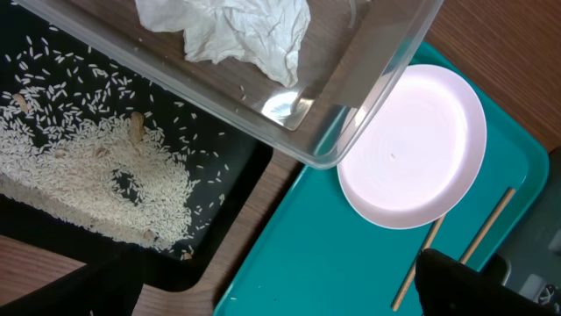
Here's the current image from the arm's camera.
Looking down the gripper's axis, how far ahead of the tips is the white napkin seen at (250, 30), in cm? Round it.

22

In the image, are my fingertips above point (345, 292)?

yes

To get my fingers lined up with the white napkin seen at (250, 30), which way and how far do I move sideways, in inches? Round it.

1 left

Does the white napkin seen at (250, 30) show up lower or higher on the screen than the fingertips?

higher

